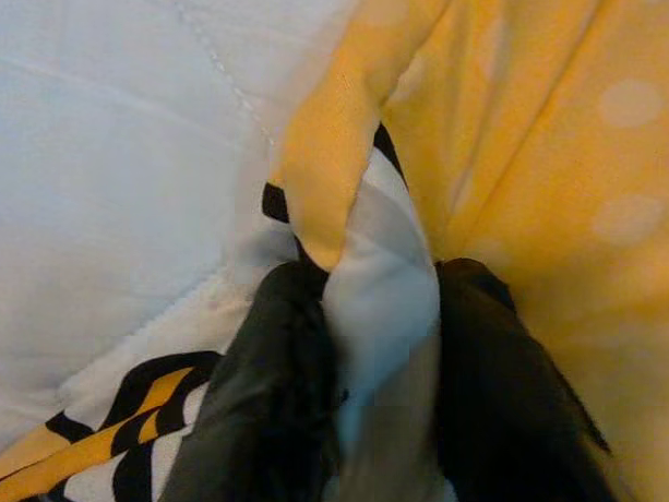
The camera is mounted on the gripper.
What's the distance from my viewpoint to point (267, 276)? In cm, please. Answer: 7.4cm.
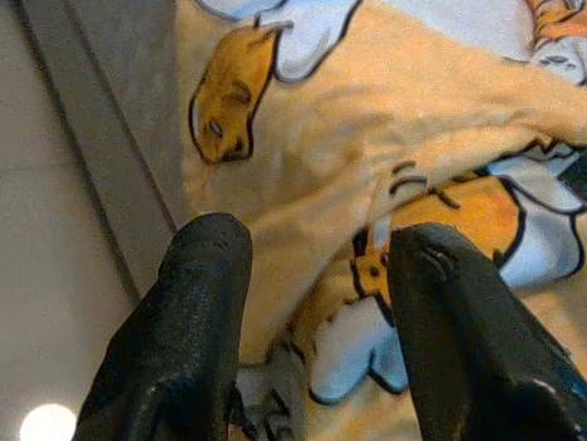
What's the distance from my viewpoint to point (380, 118)? In cm, please. Answer: 42.9cm.
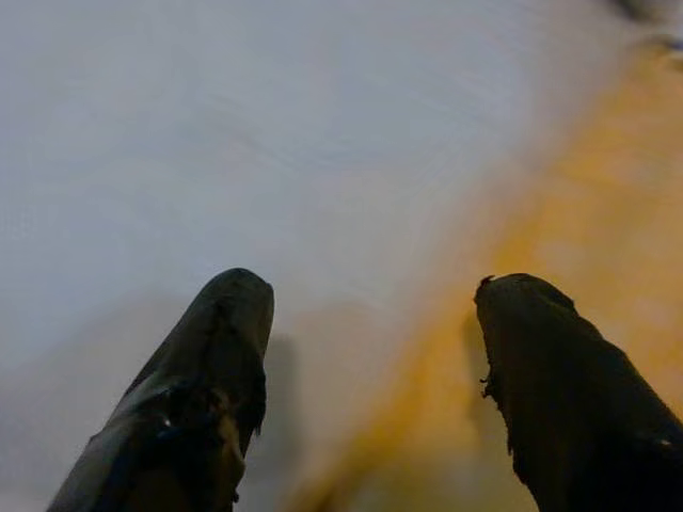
What's the distance from my viewpoint to point (37, 411)? In cm, please. Answer: 11.5cm.
